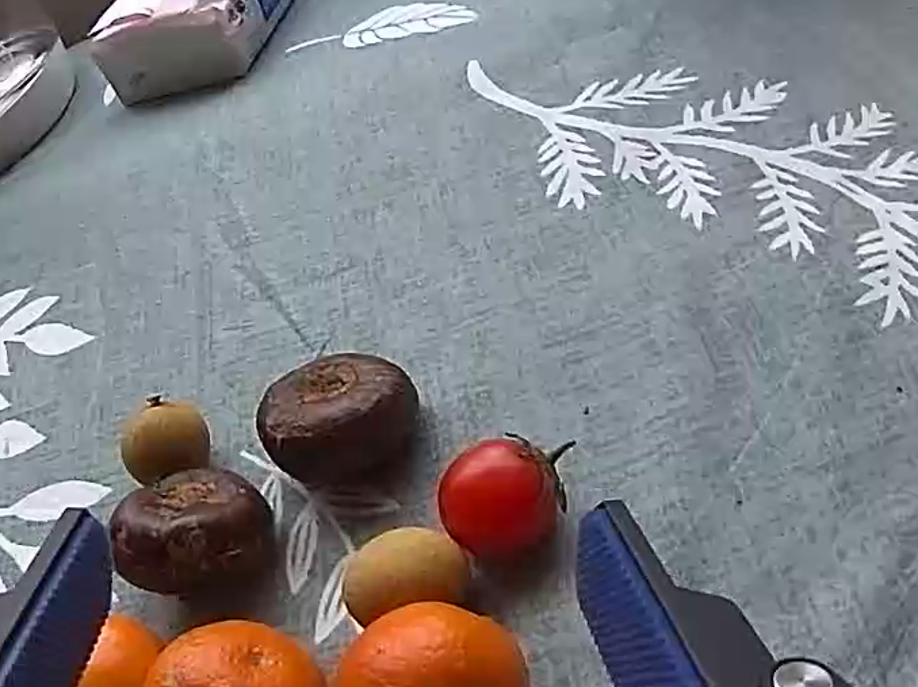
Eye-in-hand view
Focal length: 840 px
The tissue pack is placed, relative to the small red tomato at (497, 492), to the left in this shot.
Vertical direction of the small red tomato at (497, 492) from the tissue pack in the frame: down
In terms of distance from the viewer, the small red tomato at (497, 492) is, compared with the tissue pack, closer.
